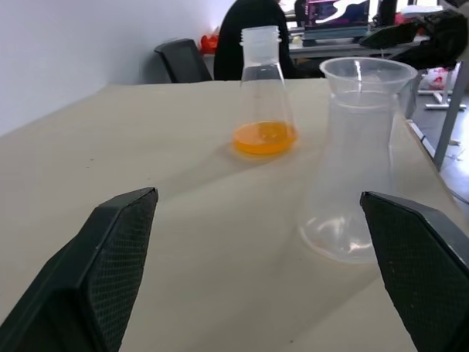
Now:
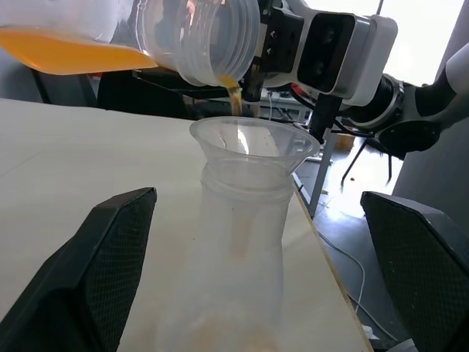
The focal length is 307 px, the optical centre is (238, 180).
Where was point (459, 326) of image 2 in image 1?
on the gripper
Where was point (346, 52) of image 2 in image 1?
out of view
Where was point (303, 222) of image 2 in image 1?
[427, 167]
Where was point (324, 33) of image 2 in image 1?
out of view
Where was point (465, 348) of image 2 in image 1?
on the gripper
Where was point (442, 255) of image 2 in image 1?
on the gripper
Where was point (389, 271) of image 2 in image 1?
on the gripper
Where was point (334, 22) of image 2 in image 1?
out of view
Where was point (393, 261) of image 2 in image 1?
on the gripper
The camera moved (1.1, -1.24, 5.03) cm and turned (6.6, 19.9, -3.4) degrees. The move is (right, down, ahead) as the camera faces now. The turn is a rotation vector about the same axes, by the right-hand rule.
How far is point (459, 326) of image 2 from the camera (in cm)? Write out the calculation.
In image 1: it moves with the camera, so can't triangulate
Depth by eye ≈ 6.1 cm
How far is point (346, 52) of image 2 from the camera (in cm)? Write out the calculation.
In image 1: out of view, so can't triangulate
Depth by eye ≈ 17.6 cm
